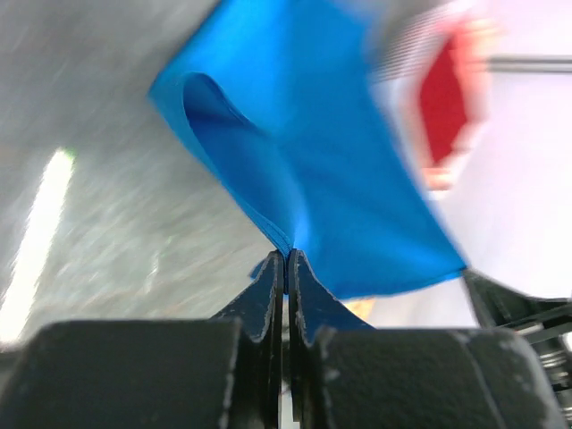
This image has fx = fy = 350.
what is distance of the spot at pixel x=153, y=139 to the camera 39.8 cm.
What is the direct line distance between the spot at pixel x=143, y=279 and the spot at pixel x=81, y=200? 12.6 cm.
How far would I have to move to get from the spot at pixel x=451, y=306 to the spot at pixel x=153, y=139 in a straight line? 71.2 cm.
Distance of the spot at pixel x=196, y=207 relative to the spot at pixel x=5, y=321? 22.9 cm.
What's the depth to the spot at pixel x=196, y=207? 46.6 cm.
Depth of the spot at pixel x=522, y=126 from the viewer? 77.8 cm.
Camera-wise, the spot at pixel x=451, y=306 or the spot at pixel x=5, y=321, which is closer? The spot at pixel x=5, y=321.
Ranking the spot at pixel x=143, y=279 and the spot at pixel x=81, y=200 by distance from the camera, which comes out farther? The spot at pixel x=143, y=279.
